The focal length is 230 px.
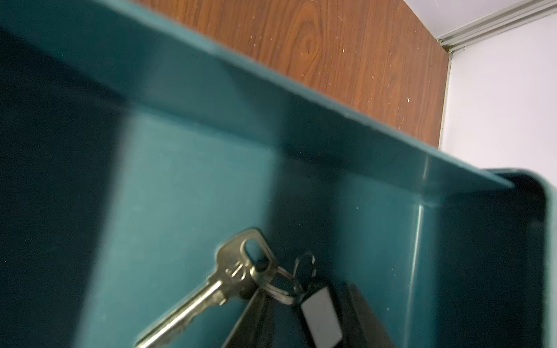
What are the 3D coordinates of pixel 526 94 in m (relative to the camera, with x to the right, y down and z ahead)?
(0.467, -0.140, 0.392)

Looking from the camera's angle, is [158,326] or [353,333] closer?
[353,333]

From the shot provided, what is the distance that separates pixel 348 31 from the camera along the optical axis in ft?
1.217

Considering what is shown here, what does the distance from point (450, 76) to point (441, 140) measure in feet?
0.504

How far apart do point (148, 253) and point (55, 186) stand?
0.120 ft

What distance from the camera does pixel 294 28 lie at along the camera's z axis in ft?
1.029

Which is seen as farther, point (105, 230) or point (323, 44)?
point (323, 44)

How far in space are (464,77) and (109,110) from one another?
655mm

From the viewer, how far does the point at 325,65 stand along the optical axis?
34.5cm

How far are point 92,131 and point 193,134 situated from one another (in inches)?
1.26

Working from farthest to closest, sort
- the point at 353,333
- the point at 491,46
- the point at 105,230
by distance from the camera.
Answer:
the point at 491,46 → the point at 105,230 → the point at 353,333

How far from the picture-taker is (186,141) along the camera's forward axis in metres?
0.094

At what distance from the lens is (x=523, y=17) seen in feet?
1.348

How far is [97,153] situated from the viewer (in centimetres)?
8.3

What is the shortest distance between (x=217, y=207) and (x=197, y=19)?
22.1 centimetres

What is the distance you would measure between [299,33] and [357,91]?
135 millimetres

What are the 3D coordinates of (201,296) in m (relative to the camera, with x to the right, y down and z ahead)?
(-0.031, 0.047, 0.097)

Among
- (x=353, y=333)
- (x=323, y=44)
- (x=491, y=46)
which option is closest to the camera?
(x=353, y=333)

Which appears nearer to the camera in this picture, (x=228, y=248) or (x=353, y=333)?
(x=353, y=333)

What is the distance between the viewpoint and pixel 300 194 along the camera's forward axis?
112 mm

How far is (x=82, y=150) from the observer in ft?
0.268

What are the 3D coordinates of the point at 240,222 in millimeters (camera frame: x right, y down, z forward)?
(-17, 20, 104)

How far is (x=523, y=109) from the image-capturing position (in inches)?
15.37
